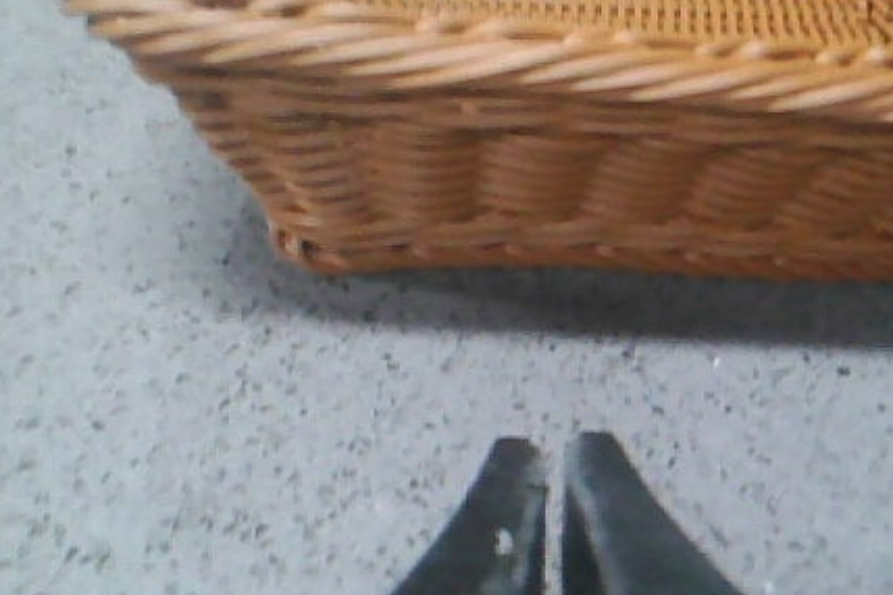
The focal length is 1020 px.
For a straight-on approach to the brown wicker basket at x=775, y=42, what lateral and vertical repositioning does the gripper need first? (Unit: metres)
right by 0.042 / up by 0.045
